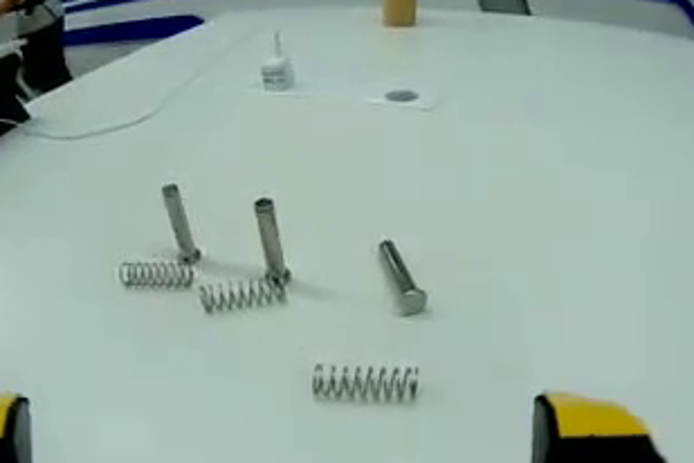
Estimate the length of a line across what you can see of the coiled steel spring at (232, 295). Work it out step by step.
Physical size ≈ 5.1 cm
Endpoints: (201, 299), (284, 290)
Apparent size = sqrt((284 - 201)^2 + (299 - 290)^2) = 83 px
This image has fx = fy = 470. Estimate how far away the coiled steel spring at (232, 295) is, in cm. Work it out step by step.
Depth = focal length * physical size / apparent size = 470 * 5.1 / 83 = 28.9 cm
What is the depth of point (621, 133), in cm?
40.0
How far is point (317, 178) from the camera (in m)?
0.41
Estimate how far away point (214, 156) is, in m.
0.48
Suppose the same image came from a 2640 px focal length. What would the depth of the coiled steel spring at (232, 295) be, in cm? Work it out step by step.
Depth = focal length * physical size / apparent size = 2640 * 5.1 / 83 = 162.2 cm
